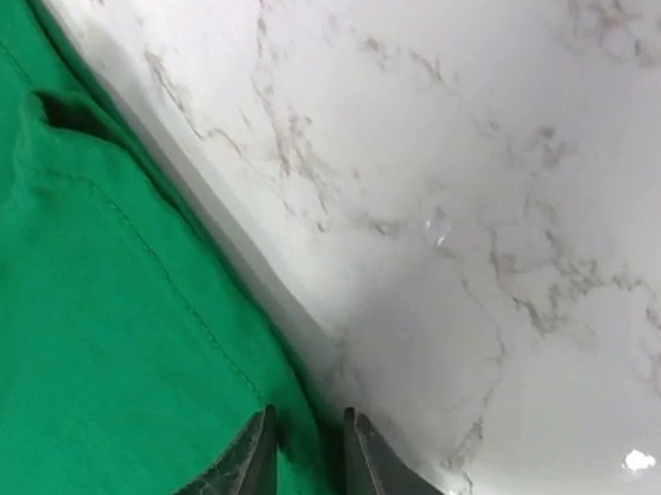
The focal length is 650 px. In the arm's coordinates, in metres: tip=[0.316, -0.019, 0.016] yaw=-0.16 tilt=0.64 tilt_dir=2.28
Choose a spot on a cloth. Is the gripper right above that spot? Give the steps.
Cloth: at (32, 348)
Going straight down, the gripper lands at: (315, 422)
Offset right in the image ≈ -0.097 m
Offset up in the image ≈ -0.003 m
Image right, in the arm's axes = (cos(yaw), sin(yaw)) = (cos(-0.16), sin(-0.16)) = (0.987, -0.159)
Image up, in the arm's axes = (-sin(yaw), cos(yaw)) = (0.159, 0.987)
Move = offset right × image right + offset up × image up = -0.097 × (0.987, -0.159) + (-0.003) × (0.159, 0.987) = (-0.096, 0.012) m
Goal = tip + move = (0.316, -0.019) + (-0.096, 0.012) = (0.220, -0.007) m
Length of the move = √((-0.096)² + 0.012²) = 0.097 m
Lined up (within 0.02 m)? 0.097 ≥ 0.02, so no
